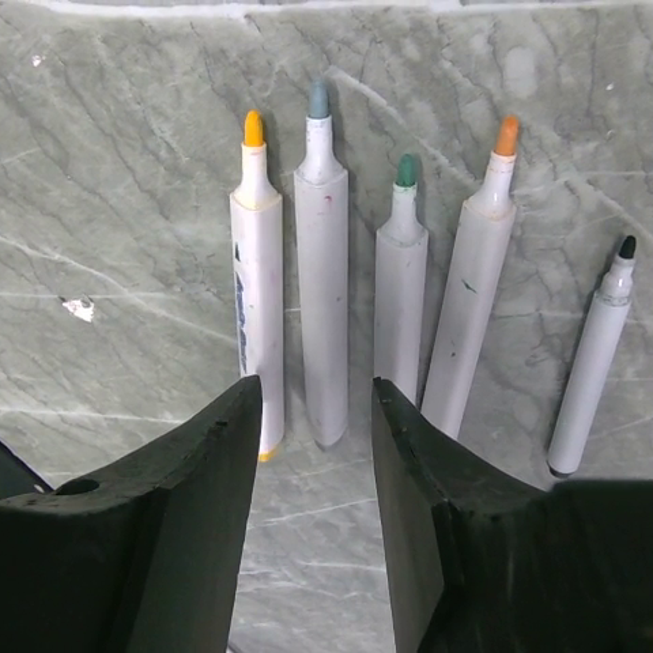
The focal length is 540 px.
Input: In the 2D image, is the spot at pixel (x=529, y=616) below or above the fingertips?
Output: The spot at pixel (x=529, y=616) appears below the fingertips in the 2D image.
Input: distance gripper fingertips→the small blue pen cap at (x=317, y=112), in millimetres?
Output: Measured at the fingertips, my distance to the small blue pen cap at (x=317, y=112) is 72 mm.
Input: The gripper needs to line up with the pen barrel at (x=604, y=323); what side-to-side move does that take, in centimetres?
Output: The left/right displacement of the pen barrel at (x=604, y=323) relative to the tool tip is 7.6 cm right.
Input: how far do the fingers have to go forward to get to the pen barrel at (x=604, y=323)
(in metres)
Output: The forward distance from the fingertips along the gripper's axis to the pen barrel at (x=604, y=323) is 0.008 m.
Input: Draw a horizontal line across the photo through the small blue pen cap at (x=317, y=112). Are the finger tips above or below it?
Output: The finger tips appear below the small blue pen cap at (x=317, y=112) in the photo.
